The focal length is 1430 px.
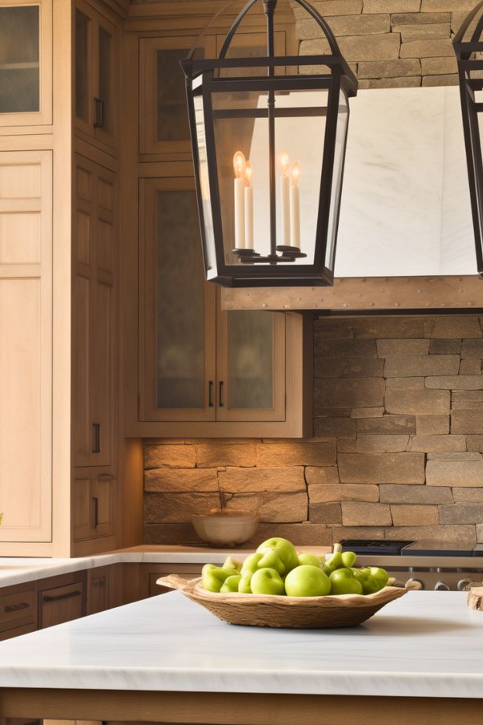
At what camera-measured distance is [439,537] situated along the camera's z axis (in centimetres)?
585

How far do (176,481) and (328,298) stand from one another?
1191 mm

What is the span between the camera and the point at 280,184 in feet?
7.71

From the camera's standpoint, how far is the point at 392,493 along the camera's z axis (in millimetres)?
5913

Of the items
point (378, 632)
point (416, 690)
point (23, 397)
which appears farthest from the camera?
point (23, 397)

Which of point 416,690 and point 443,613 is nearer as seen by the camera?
point 416,690

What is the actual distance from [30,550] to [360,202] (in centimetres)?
180

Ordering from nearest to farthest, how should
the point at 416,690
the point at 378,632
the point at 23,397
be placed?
the point at 416,690 → the point at 378,632 → the point at 23,397

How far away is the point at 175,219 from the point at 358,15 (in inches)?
43.8

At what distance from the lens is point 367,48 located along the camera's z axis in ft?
19.2

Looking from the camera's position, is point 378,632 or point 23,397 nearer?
point 378,632

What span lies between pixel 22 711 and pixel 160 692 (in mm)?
233

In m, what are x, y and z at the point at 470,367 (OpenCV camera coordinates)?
(0.93, 0.02, 5.87)

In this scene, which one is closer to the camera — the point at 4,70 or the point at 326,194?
the point at 326,194

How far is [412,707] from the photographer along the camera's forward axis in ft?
7.39

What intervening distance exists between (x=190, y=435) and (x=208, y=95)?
3.56 meters

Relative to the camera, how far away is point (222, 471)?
19.9 feet

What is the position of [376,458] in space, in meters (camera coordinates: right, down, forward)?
(0.56, 0.40, 5.92)

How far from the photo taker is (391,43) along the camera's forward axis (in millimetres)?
5851

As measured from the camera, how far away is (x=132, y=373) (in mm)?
5883

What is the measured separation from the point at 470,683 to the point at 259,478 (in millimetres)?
3842

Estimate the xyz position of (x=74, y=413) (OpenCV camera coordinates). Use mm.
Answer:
(-622, 190, 5301)

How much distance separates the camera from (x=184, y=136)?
19.4 feet
